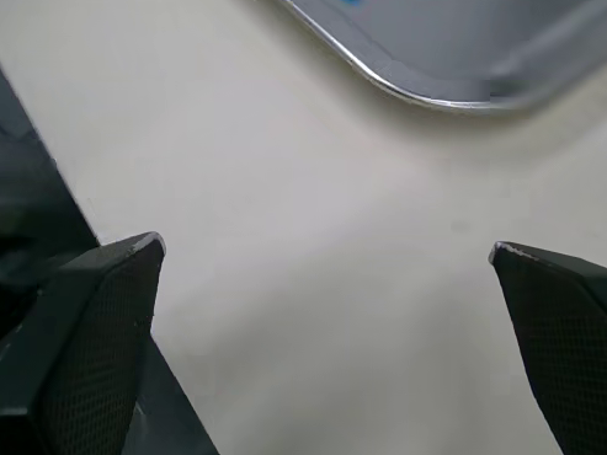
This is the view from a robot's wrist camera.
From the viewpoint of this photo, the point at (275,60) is 197 mm away.
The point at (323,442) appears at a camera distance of 134 mm.
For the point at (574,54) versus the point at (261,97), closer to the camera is the point at (574,54).
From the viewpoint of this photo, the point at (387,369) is 137 mm away.
